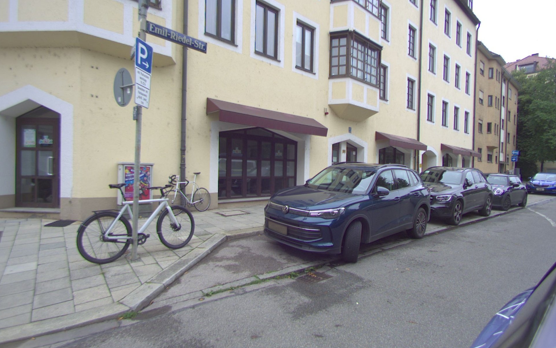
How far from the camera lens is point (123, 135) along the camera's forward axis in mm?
7130

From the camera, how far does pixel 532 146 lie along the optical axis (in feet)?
147

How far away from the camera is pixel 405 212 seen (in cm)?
605

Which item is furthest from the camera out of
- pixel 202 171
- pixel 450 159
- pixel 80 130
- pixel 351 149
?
pixel 450 159

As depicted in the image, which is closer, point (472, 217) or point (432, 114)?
point (472, 217)

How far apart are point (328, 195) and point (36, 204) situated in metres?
7.13

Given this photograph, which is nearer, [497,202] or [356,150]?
[497,202]

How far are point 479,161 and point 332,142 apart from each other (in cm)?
2298

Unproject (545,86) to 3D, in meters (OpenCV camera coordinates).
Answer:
(39.65, -12.50, 43.17)

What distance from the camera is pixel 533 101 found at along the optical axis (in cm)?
4521

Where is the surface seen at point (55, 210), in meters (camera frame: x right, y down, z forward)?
(-5.11, 0.80, 6.57)

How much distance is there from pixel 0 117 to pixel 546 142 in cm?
5699

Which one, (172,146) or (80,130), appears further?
(172,146)

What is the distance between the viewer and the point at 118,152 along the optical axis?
23.1 feet

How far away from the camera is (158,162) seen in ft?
25.3

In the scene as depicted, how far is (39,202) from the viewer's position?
23.0 ft

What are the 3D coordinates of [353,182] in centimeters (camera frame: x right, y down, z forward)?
(182, 19, 699)

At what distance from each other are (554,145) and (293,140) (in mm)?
41216

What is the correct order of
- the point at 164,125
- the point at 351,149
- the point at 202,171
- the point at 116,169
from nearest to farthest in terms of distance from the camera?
the point at 116,169, the point at 164,125, the point at 202,171, the point at 351,149

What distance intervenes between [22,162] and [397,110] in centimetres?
1679

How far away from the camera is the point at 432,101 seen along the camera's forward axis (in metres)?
20.9

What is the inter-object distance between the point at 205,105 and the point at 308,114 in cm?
457

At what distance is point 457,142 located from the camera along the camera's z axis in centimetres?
2388
